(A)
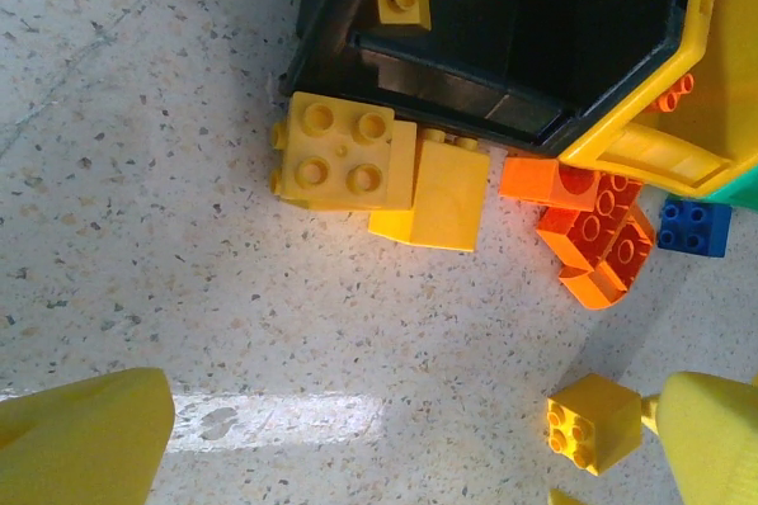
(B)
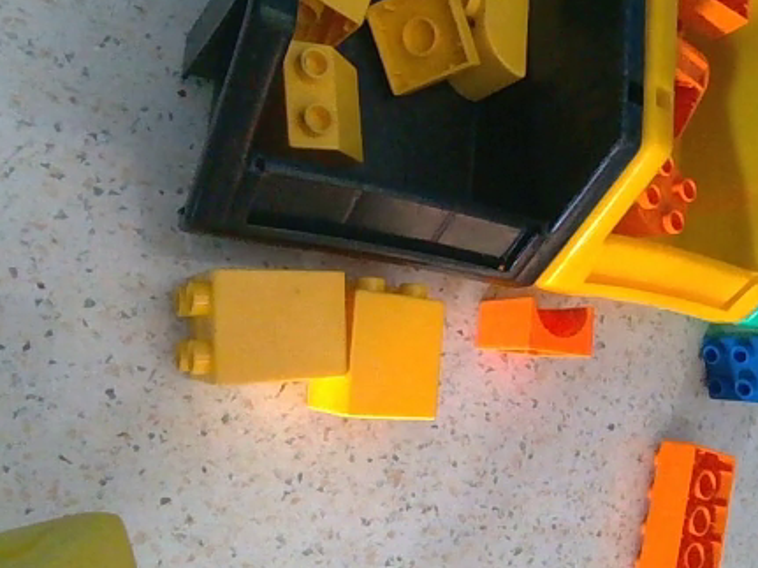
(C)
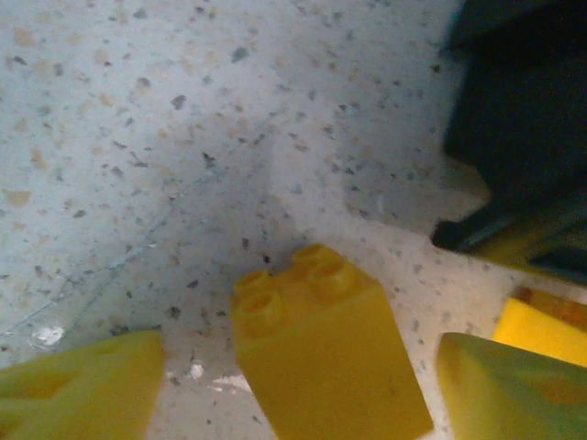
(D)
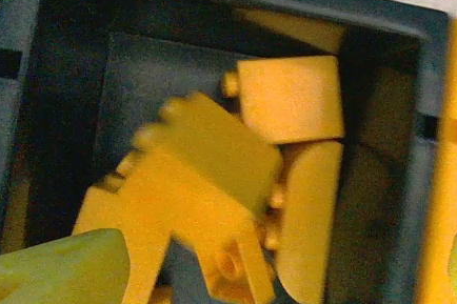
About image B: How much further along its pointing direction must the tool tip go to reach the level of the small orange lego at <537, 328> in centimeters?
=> ~14.6cm
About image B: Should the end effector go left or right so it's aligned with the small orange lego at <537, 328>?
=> right
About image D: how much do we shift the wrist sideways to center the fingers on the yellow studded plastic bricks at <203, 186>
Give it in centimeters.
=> left by 2.6cm
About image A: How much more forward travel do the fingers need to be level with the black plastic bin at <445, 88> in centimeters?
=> ~10.5cm
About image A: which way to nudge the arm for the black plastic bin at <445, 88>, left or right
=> right
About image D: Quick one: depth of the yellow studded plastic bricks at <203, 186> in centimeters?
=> ~12.8cm
